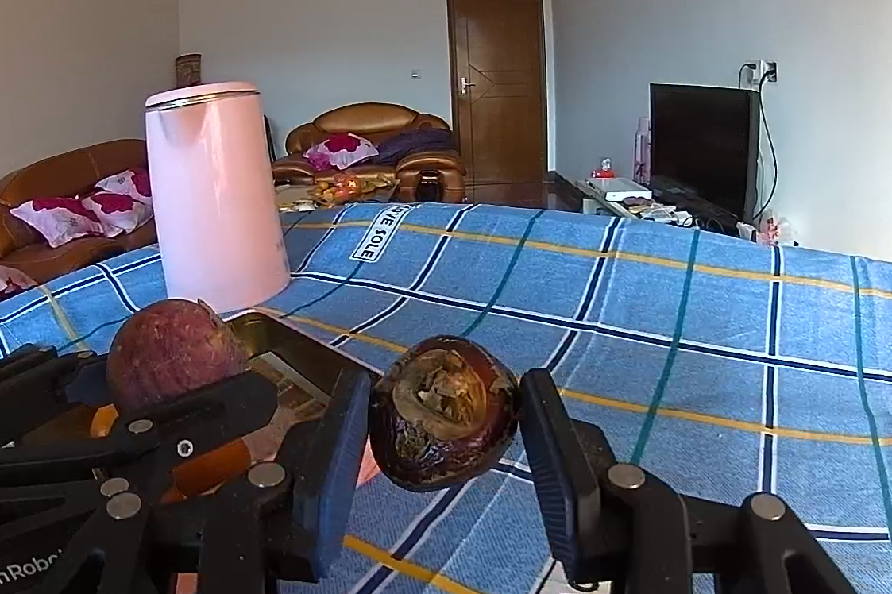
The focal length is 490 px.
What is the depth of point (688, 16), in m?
1.805
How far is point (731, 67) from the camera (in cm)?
155.6
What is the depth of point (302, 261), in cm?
53.3
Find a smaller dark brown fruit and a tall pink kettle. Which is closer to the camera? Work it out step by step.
Smaller dark brown fruit: at (446, 405), depth ≈ 10.8 cm
Tall pink kettle: at (221, 241), depth ≈ 42.6 cm
Compare the depths: 10.8 < 42.6
Answer: smaller dark brown fruit
